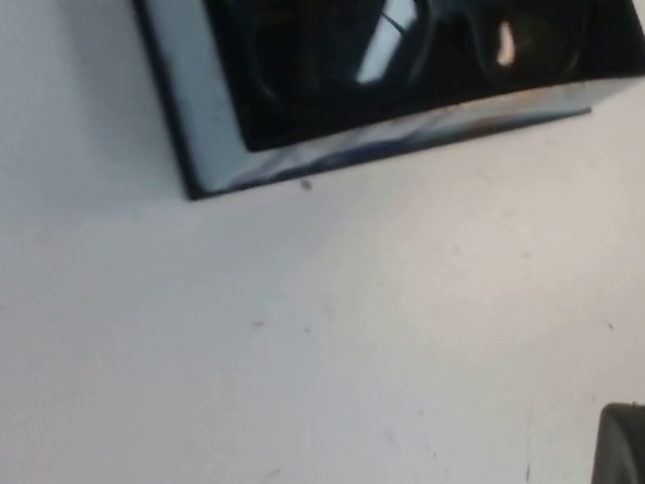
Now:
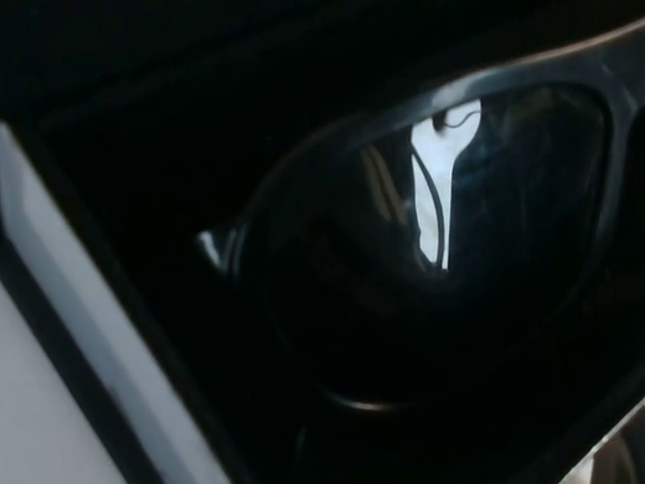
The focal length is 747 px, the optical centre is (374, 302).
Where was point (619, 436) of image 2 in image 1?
on the gripper
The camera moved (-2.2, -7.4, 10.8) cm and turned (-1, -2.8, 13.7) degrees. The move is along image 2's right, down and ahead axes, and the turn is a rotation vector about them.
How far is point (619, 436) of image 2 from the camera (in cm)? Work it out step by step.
Match in image 1: it moves with the camera, so can't triangulate
Estimated depth ≈ 10.7 cm
